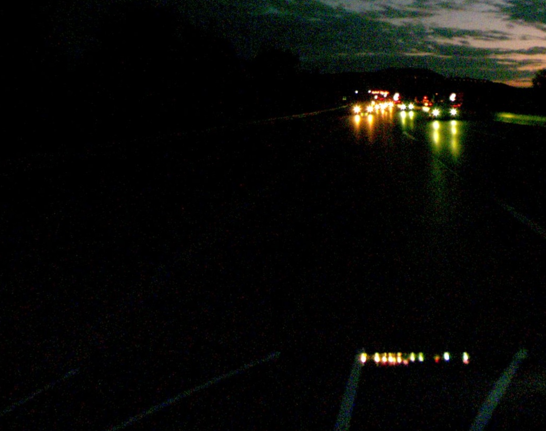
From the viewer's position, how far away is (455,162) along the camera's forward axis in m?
12.0

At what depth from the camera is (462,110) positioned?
46.1m

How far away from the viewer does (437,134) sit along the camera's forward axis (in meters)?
22.0

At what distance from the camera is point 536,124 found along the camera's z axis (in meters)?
24.1

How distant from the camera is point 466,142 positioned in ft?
56.0

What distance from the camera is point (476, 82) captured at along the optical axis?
173 feet

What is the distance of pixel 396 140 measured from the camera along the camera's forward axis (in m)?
19.8

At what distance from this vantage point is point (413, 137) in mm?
20792

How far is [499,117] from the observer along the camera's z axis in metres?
31.6
